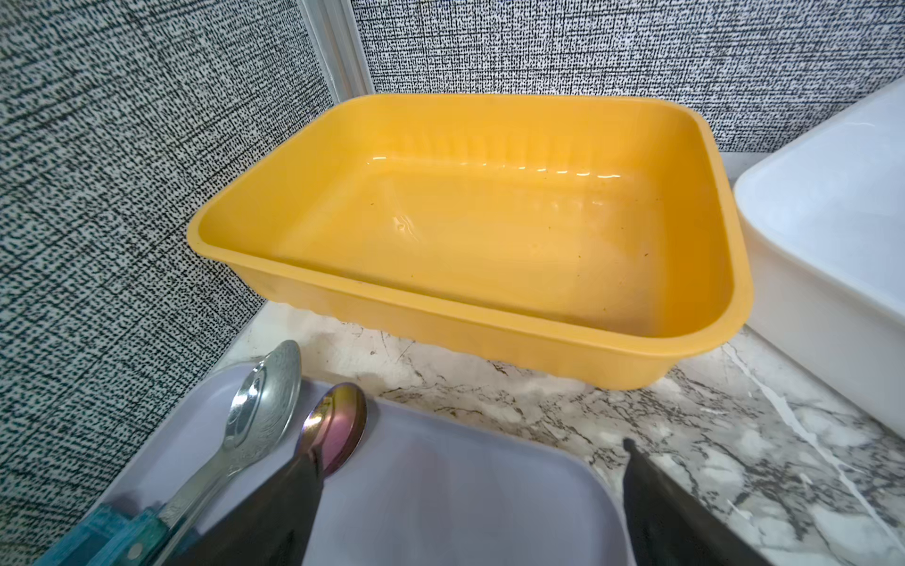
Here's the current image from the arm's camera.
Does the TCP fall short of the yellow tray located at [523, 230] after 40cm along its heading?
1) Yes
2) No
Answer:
2)
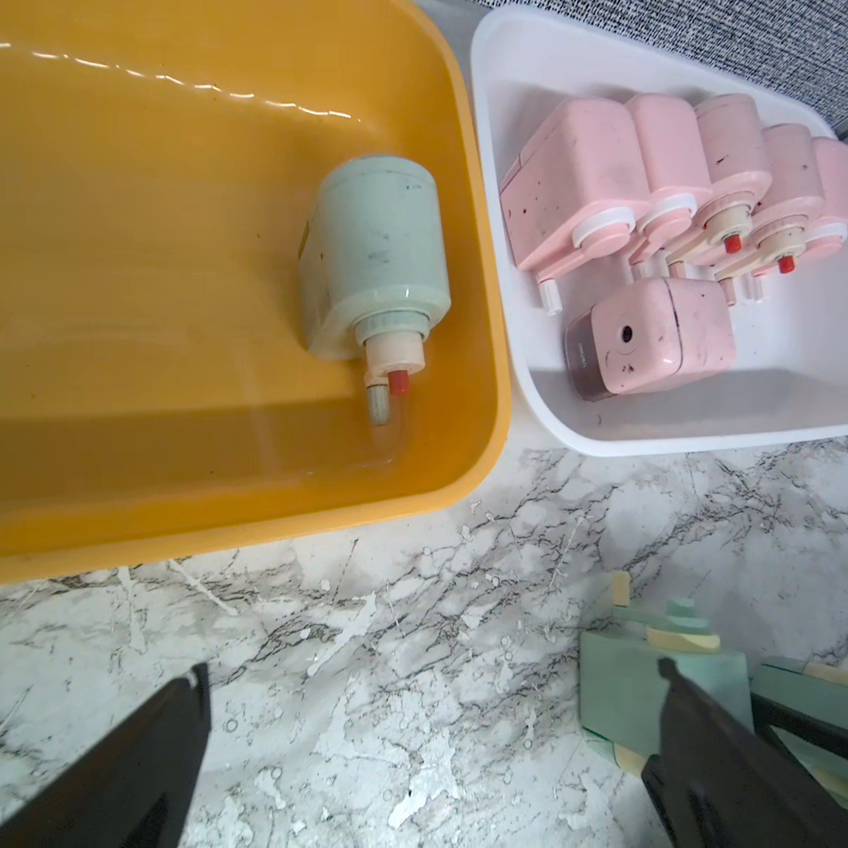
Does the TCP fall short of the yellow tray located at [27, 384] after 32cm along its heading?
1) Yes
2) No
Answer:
2)
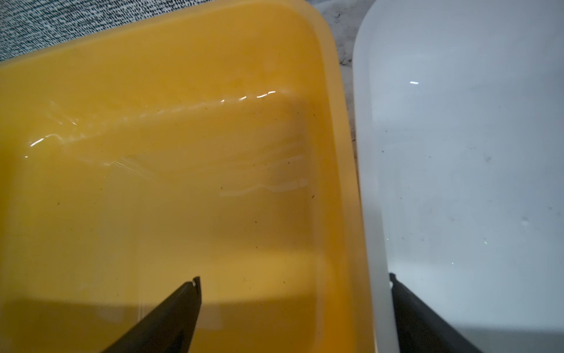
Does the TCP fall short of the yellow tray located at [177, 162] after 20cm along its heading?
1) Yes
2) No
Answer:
2)
